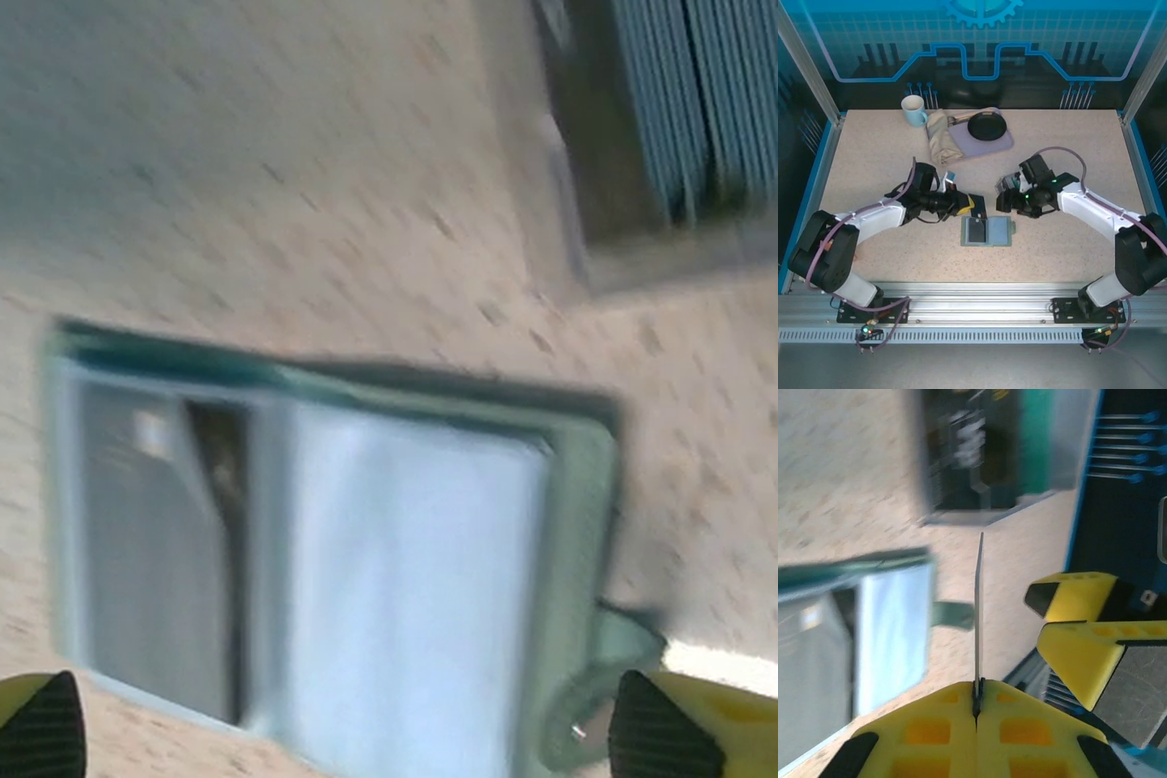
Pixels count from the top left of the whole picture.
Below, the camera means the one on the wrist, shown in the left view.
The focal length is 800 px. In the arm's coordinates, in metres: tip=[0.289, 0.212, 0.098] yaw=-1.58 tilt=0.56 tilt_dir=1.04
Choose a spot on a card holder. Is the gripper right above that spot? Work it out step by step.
Card holder: at (334, 590)
Spot straight below the gripper: (532, 519)
Offset right in the image ≈ -0.045 m
Offset up in the image ≈ -0.024 m
Image right, in the arm's axes = (cos(yaw), sin(yaw)) = (cos(-1.58), sin(-1.58)) = (-0.009, -1.000)
Image up, in the arm's axes = (-sin(yaw), cos(yaw)) = (1.000, -0.009)
Move = offset right × image right + offset up × image up = -0.045 × (-0.009, -1.000) + (-0.024) × (1.000, -0.009) = (-0.024, 0.045) m
Goal = tip + move = (0.289, 0.212) + (-0.024, 0.045) = (0.265, 0.257) m
Length of the move = √((-0.024)² + 0.045²) = 0.051 m
Lined up (within 0.02 m)? 0.051 ≥ 0.02, so no
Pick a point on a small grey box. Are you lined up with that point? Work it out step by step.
Small grey box: at (701, 84)
Spot straight below the gripper: (532, 519)
Offset right in the image ≈ 0.026 m
Offset up in the image ≈ 0.080 m
Image right, in the arm's axes = (cos(yaw), sin(yaw)) = (cos(-1.58), sin(-1.58)) = (-0.009, -1.000)
Image up, in the arm's axes = (-sin(yaw), cos(yaw)) = (1.000, -0.009)
Move = offset right × image right + offset up × image up = 0.026 × (-0.009, -1.000) + 0.080 × (1.000, -0.009) = (0.080, -0.027) m
Goal = tip + move = (0.289, 0.212) + (0.080, -0.027) = (0.369, 0.185) m
Length of the move = √(0.080² + (-0.027)²) = 0.084 m
Lined up (within 0.02 m)? 0.084 ≥ 0.02, so no
